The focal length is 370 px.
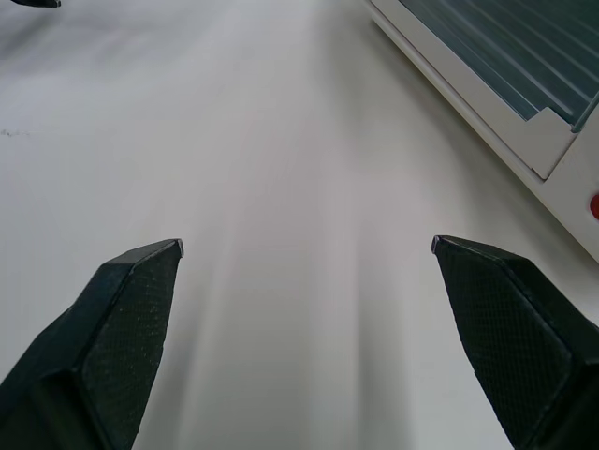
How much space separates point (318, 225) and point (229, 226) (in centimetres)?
4.9

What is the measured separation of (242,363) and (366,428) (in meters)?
0.055

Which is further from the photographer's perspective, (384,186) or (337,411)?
(384,186)

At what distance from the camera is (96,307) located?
0.063m

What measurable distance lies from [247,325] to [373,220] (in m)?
0.088

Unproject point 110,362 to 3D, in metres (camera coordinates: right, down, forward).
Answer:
(-0.031, 0.024, 0.063)

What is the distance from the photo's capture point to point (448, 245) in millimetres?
95

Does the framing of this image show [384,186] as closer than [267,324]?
No

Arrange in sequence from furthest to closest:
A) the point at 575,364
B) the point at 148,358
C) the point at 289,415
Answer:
the point at 289,415 → the point at 148,358 → the point at 575,364

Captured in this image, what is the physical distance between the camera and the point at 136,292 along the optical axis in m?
0.072

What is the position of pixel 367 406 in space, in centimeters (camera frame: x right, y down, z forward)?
(2.9, 7.2, 14.4)

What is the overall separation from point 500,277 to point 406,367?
9.4 cm

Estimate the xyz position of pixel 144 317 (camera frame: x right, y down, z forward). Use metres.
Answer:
(-0.031, 0.019, 0.076)

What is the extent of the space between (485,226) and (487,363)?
139 millimetres

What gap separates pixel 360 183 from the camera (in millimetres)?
222

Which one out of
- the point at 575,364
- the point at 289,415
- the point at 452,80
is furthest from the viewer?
the point at 452,80

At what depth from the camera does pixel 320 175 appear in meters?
0.227

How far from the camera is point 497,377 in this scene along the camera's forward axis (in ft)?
0.239

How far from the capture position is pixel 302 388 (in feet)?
0.492

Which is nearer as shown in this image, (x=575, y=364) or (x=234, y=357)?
(x=575, y=364)

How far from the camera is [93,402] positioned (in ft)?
0.189

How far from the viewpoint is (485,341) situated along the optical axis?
3.03 inches
